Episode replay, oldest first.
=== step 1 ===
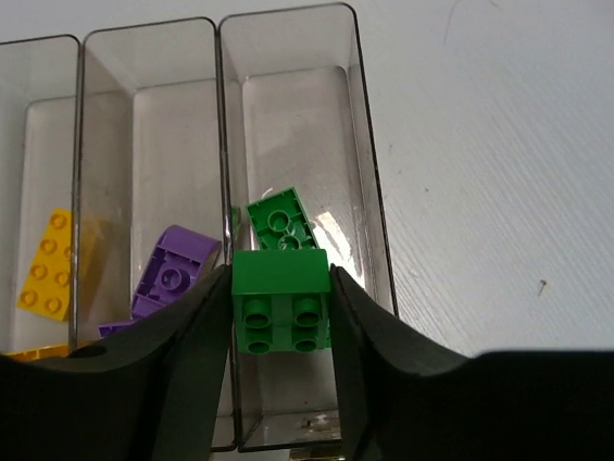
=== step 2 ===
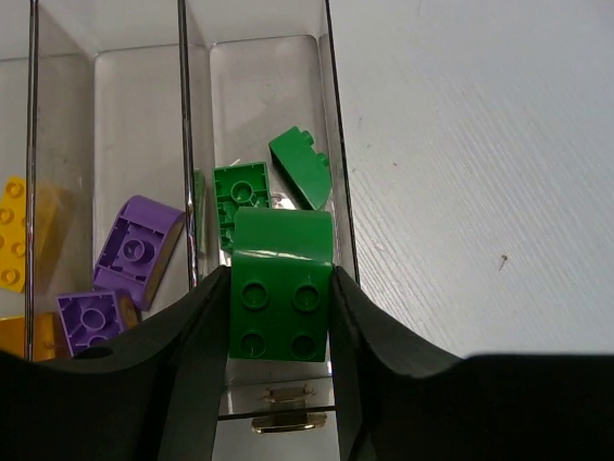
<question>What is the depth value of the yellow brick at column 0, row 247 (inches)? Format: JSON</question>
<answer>{"value_in": 9.4}</answer>
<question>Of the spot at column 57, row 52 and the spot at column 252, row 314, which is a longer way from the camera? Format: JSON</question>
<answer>{"value": "spot at column 57, row 52"}</answer>
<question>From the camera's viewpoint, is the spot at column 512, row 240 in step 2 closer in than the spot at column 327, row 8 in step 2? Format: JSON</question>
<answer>{"value": false}</answer>
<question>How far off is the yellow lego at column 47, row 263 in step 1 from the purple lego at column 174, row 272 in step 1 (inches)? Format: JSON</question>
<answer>{"value_in": 3.1}</answer>
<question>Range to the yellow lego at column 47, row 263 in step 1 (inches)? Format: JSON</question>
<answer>{"value_in": 10.0}</answer>
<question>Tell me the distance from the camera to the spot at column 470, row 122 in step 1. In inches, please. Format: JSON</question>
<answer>{"value_in": 11.0}</answer>
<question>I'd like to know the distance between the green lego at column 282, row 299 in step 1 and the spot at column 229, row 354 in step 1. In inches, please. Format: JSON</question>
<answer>{"value_in": 3.0}</answer>
